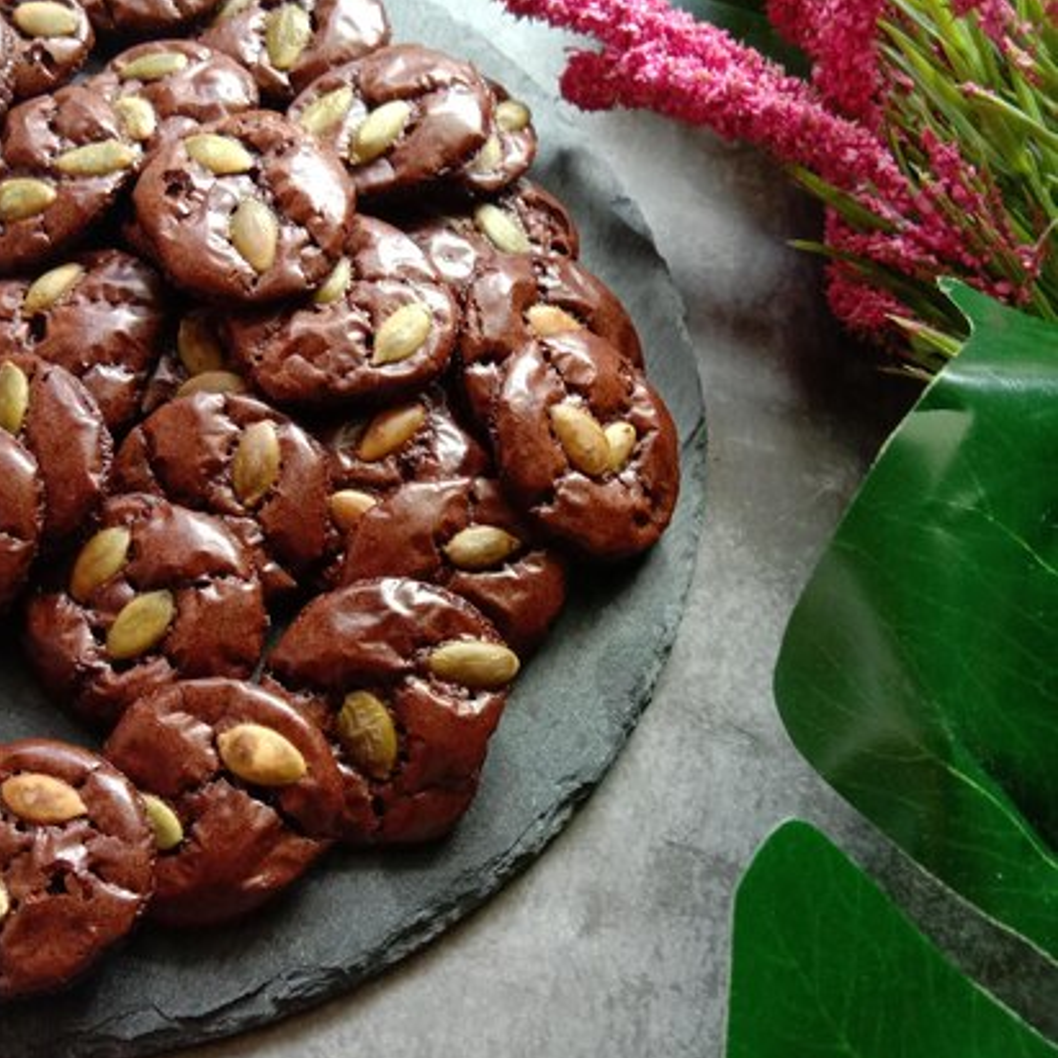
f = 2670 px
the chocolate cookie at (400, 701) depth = 49.8 centimeters
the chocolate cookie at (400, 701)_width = 4.9 centimeters
